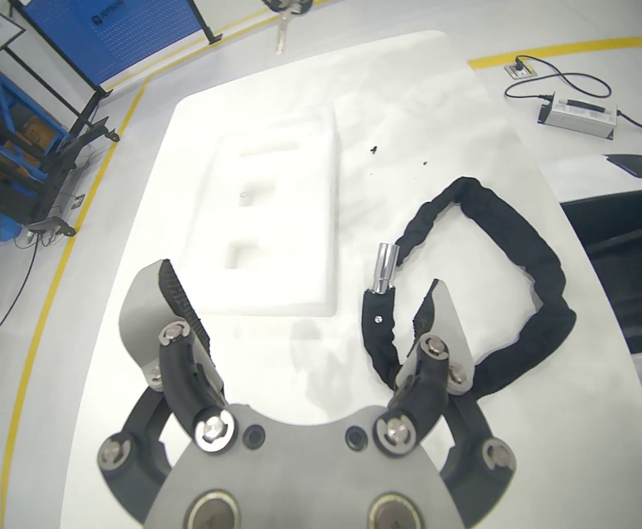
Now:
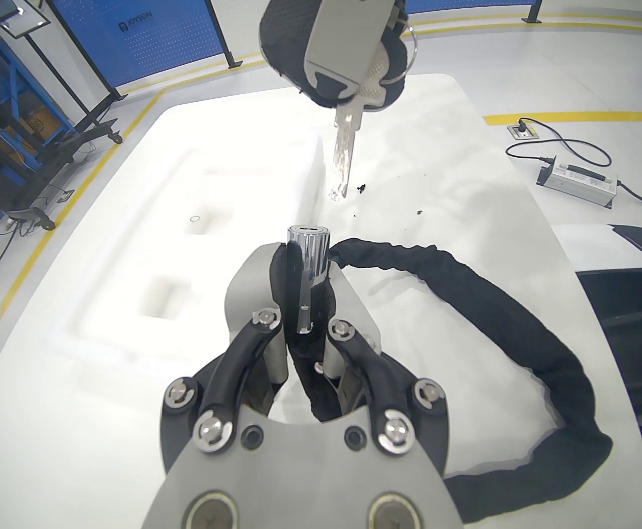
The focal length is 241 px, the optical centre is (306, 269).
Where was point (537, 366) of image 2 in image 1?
[528, 263]
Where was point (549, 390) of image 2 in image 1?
[534, 281]
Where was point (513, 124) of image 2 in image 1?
[510, 64]
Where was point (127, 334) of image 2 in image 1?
[219, 284]
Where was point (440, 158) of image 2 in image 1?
[438, 112]
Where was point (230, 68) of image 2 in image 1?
[211, 44]
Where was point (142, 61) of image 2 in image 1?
[121, 53]
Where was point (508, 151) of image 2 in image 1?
[508, 92]
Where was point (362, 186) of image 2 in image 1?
[374, 148]
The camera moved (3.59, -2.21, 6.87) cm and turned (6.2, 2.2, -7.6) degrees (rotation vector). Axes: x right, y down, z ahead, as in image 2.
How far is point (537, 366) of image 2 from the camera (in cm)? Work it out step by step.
Same point in image 1: (528, 263)
Lens distortion: too large to triangulate
Estimated depth ≈ 15.7 cm
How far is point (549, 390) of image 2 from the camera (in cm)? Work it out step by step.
Same point in image 1: (534, 281)
Lens distortion: too large to triangulate
Estimated depth ≈ 15.3 cm
